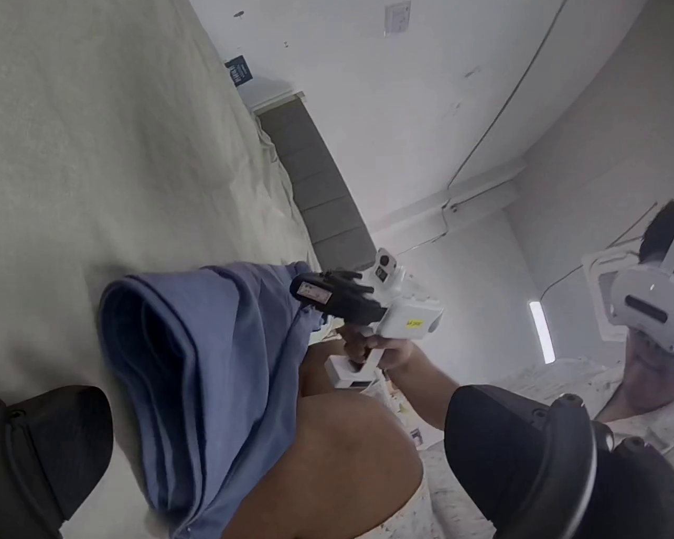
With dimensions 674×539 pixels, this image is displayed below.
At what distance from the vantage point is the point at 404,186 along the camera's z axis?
3.894 metres

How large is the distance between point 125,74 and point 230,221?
199 millimetres

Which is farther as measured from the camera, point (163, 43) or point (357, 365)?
point (357, 365)

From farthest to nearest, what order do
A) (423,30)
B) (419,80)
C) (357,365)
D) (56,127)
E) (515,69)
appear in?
(515,69)
(419,80)
(423,30)
(357,365)
(56,127)

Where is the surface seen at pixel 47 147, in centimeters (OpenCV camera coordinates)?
(-10.7, -4.5, 6.8)

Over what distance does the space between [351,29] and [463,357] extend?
5.135 m

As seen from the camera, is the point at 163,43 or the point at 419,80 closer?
the point at 163,43

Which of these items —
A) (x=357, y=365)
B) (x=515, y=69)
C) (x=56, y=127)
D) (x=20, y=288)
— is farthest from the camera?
(x=515, y=69)

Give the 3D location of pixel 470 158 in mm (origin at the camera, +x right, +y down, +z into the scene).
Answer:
(1922, -1469, 3773)

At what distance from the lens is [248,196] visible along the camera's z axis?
1.620 feet

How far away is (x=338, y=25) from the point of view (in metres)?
1.118

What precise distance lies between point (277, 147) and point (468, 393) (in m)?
1.443

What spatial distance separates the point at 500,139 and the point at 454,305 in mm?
2825

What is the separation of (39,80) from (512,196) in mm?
6113

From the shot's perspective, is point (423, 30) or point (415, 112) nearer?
point (423, 30)

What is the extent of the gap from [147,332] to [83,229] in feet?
0.158

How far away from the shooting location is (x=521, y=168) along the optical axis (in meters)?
4.421

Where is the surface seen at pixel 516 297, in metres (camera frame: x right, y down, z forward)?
(3.362, 0.565, 5.028)

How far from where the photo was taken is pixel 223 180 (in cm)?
34.8

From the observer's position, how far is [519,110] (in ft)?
9.384

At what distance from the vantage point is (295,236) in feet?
3.443

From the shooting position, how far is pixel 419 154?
312.4cm

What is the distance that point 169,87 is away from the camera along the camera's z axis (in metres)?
0.232
